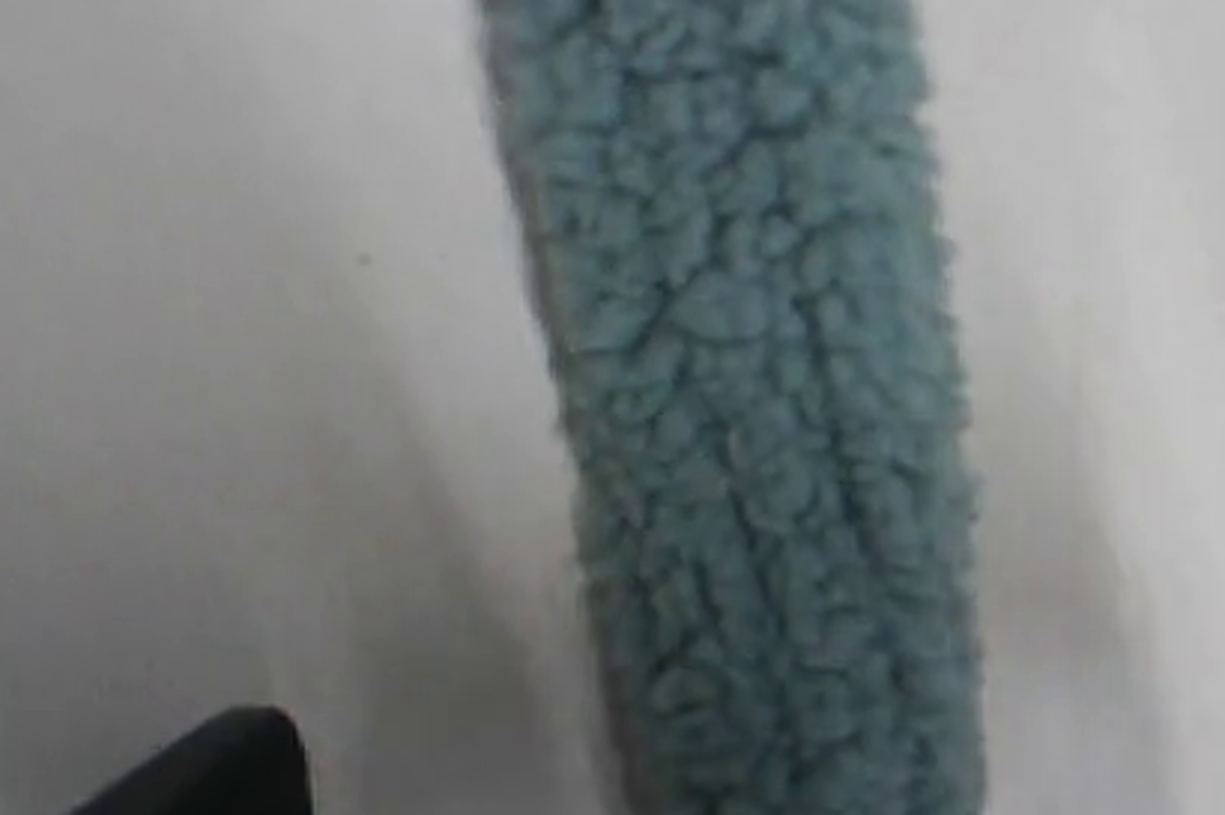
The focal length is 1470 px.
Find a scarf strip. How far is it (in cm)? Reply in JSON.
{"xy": [763, 511], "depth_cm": 12.0}
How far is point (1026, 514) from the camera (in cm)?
14.4
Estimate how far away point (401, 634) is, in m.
0.13
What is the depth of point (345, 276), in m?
0.12
